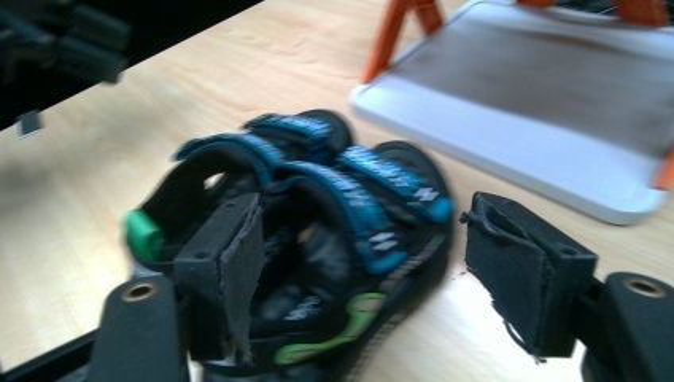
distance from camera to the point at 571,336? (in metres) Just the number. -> 0.072
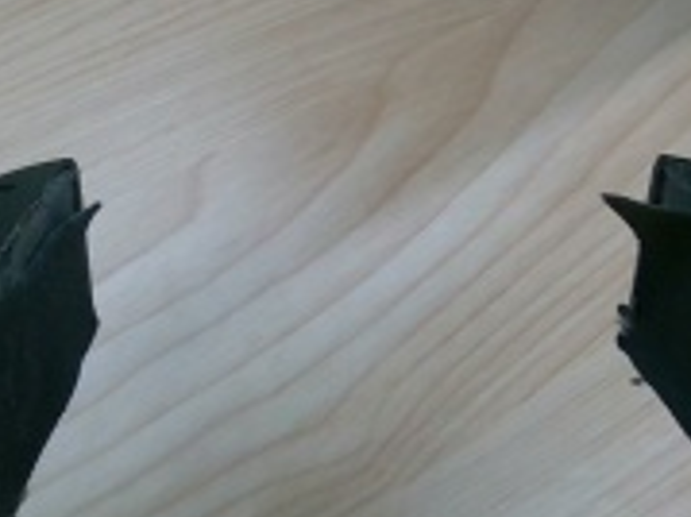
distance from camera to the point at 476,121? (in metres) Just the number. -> 0.207
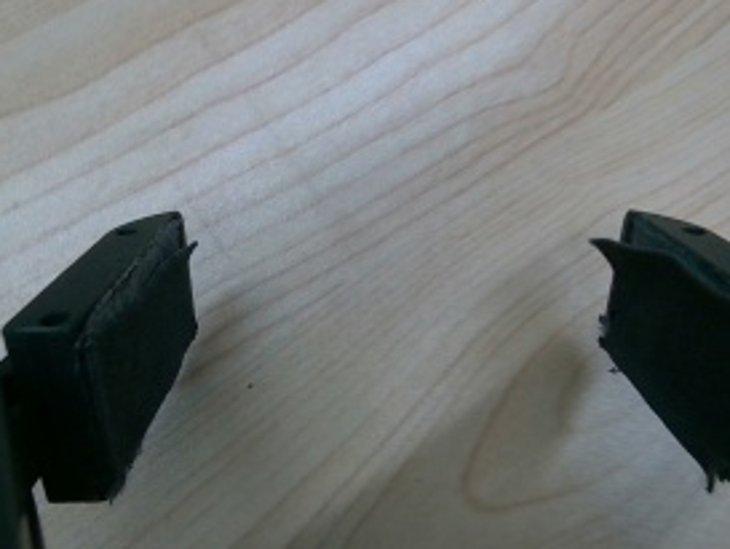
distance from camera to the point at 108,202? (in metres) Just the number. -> 0.111
